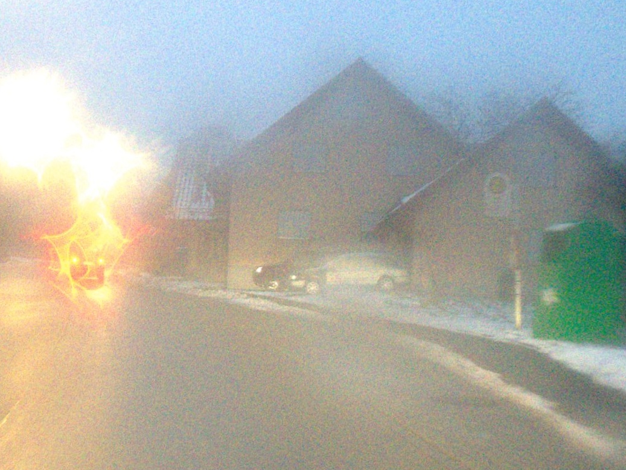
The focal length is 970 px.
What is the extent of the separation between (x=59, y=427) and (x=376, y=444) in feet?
9.21

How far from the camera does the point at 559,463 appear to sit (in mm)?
7778

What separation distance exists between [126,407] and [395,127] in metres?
33.4

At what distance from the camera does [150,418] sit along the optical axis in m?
9.26

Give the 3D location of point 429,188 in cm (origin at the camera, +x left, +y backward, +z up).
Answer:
(-409, -3498, 157)

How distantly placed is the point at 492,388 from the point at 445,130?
2999cm

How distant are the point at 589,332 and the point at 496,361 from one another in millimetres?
3552

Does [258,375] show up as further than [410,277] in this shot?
No

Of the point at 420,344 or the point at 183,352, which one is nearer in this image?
the point at 183,352

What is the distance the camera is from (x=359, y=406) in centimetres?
1034

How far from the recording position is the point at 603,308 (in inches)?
675

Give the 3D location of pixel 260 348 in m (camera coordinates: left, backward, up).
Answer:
(0.90, -16.69, -1.86)

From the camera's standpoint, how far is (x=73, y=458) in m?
7.32

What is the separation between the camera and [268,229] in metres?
41.6

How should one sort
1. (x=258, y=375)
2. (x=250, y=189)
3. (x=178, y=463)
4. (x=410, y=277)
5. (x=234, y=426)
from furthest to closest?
(x=250, y=189) > (x=410, y=277) > (x=258, y=375) > (x=234, y=426) > (x=178, y=463)

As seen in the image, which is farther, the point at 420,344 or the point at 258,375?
the point at 420,344

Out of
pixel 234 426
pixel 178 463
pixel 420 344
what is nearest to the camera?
pixel 178 463

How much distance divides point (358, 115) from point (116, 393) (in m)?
32.3

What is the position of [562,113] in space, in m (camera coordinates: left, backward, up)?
(-8.62, -35.01, 4.01)

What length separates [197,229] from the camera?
5006 centimetres

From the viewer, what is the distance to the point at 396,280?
3605cm

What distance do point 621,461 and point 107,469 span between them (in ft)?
12.8

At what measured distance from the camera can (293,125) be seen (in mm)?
41811
